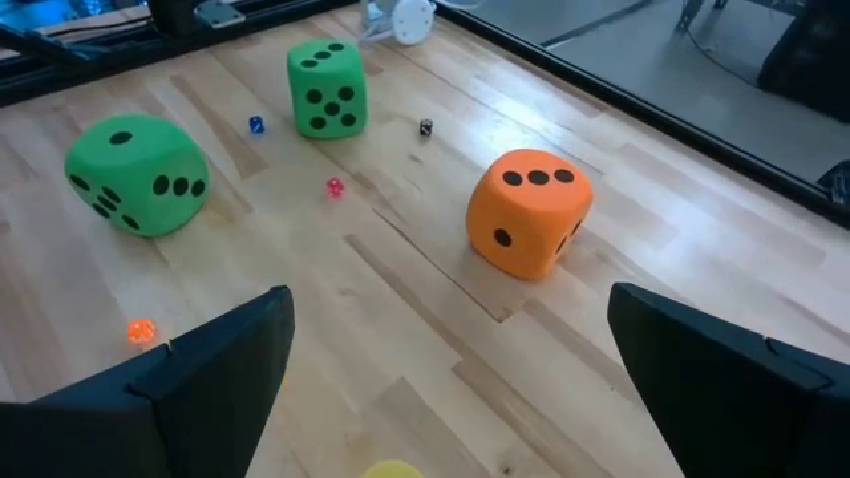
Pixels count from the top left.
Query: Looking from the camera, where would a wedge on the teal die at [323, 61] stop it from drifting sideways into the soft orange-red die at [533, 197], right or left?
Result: Right
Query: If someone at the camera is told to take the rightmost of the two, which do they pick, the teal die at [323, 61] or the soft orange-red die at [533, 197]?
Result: The soft orange-red die
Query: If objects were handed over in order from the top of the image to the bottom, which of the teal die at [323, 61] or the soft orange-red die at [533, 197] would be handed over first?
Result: The teal die
